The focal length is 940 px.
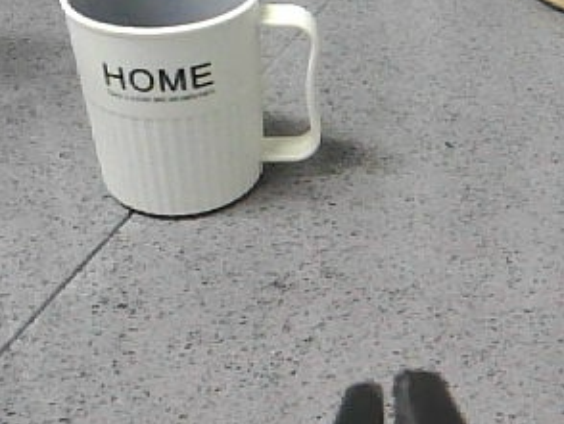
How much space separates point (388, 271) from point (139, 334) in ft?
0.35

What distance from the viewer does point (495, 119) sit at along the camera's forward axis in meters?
0.50

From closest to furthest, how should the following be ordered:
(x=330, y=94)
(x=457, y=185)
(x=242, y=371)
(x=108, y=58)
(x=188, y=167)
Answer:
(x=242, y=371) < (x=108, y=58) < (x=188, y=167) < (x=457, y=185) < (x=330, y=94)

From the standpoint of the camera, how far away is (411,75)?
536 mm

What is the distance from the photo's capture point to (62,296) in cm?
40.1

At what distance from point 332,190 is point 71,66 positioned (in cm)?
19.3

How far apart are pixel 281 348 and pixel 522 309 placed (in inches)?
3.92

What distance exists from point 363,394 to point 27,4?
1.851 feet

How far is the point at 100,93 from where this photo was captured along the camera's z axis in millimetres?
406

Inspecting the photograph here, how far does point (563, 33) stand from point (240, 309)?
0.997 ft

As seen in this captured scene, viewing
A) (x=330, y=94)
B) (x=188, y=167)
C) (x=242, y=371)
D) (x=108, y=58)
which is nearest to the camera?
(x=242, y=371)

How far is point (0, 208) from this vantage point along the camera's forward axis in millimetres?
451

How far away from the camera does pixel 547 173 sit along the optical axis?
0.45m

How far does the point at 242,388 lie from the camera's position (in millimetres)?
355

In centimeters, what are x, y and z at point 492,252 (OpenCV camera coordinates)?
(9.2, 1.8, 40.9)

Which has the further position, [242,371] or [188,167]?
[188,167]

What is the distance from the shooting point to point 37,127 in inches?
19.84

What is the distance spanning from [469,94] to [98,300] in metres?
0.24

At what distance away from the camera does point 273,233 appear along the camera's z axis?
16.79 inches

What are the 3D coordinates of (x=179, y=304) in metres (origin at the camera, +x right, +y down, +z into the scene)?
(-0.041, 0.038, 0.393)

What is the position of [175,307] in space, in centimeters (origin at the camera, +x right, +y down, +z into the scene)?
(-4.3, 3.9, 39.1)

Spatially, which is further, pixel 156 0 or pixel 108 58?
pixel 156 0

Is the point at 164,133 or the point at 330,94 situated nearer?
the point at 164,133
